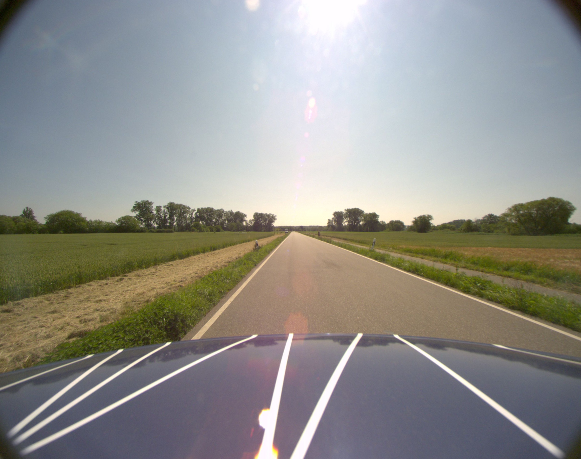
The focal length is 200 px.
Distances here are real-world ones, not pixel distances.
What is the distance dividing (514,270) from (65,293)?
17.6 m

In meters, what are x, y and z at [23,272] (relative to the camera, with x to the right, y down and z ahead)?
(-11.03, 1.67, 8.38)

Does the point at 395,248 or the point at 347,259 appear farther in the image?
the point at 395,248

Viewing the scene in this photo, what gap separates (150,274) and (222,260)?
4.19m

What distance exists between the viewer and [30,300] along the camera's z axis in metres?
6.35

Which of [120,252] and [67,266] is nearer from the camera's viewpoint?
[67,266]

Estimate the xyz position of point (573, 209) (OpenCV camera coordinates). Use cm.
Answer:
(10508, -840, 7613)

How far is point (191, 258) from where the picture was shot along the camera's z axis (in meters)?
15.6

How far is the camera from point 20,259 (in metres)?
13.1

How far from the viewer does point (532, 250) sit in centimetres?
1800

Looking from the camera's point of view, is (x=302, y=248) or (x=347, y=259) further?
(x=302, y=248)

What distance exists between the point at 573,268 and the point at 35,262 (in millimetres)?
27277

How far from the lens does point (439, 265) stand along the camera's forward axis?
1118 centimetres

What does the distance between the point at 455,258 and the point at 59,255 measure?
2677cm

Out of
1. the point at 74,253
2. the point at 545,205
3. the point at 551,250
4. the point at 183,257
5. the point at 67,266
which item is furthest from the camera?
the point at 545,205

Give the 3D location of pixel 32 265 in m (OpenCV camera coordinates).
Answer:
(-13.69, 1.78, 10.79)

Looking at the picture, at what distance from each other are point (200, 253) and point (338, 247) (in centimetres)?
1239

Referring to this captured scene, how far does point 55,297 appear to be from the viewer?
268 inches

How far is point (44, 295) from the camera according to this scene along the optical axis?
6805 mm

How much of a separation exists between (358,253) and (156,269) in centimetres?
1243

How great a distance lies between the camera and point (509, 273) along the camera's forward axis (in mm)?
8703

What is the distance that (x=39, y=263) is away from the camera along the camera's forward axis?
1106 centimetres

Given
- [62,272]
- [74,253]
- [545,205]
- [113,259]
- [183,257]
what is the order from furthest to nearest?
1. [545,205]
2. [74,253]
3. [183,257]
4. [113,259]
5. [62,272]
